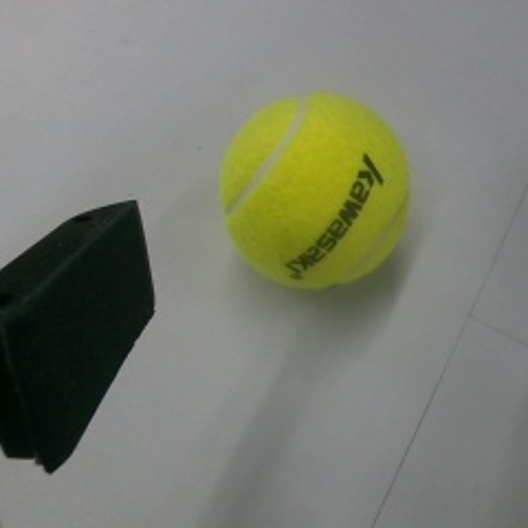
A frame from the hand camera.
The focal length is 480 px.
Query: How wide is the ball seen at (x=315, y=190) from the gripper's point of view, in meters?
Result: Roughly 0.061 meters
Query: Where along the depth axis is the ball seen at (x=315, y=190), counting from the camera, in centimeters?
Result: Roughly 13.7 centimeters
